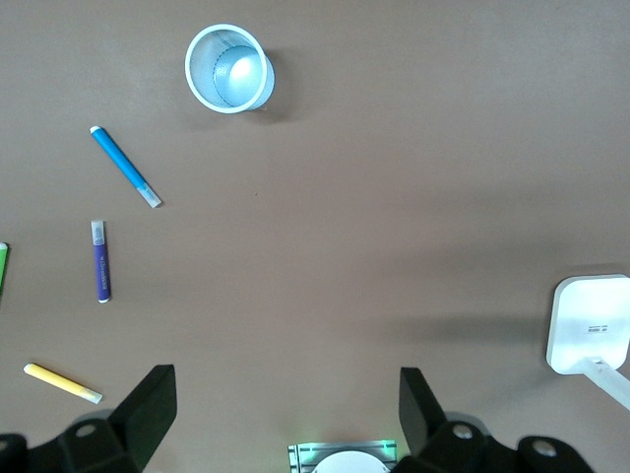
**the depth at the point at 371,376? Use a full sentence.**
The distance from the camera to the point at 371,376 is 0.634 m.

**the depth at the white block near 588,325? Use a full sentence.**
The distance from the camera to the white block near 588,325 is 0.590 m.

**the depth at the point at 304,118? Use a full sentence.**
The distance from the camera to the point at 304,118 is 0.519 m.

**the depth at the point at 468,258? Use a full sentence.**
The distance from the camera to the point at 468,258 is 0.574 m.

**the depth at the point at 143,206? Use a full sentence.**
The distance from the camera to the point at 143,206 is 0.556 m.

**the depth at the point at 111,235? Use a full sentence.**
The distance from the camera to the point at 111,235 is 0.569 m.

